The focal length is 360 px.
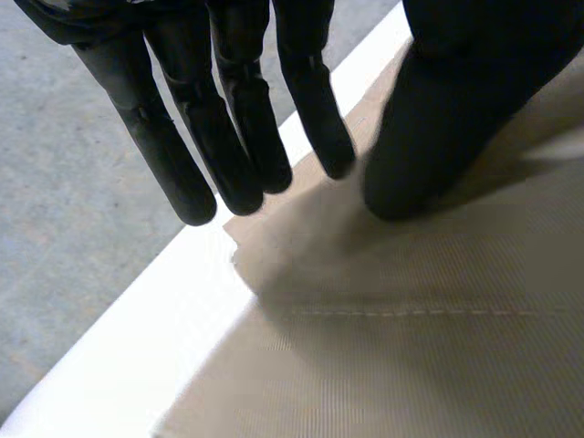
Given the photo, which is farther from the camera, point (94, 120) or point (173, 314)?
point (94, 120)

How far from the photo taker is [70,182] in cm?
52.7

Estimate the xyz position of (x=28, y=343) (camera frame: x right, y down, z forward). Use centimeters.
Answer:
(-39.9, 18.4, 53.7)

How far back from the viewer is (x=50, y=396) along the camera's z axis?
460 mm

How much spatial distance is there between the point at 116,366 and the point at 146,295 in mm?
111

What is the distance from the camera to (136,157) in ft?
1.825

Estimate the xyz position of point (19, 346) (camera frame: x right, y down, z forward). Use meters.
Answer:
(-0.410, 0.187, 0.532)

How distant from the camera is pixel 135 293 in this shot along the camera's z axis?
20.41 inches

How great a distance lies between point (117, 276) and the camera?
57.1 cm

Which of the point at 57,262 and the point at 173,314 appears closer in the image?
the point at 173,314

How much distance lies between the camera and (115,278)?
570 mm

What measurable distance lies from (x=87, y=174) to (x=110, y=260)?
0.137m

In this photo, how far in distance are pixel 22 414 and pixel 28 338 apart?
105mm

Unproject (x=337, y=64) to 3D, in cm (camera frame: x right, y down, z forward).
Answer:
(8.2, -29.3, 66.2)

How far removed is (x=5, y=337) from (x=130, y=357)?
0.285 meters

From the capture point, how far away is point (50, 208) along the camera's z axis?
52.2 cm

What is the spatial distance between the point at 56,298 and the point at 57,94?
302 millimetres

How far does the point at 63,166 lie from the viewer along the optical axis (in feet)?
1.706

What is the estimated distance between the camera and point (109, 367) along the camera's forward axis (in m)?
0.401

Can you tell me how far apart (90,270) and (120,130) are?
0.727 ft
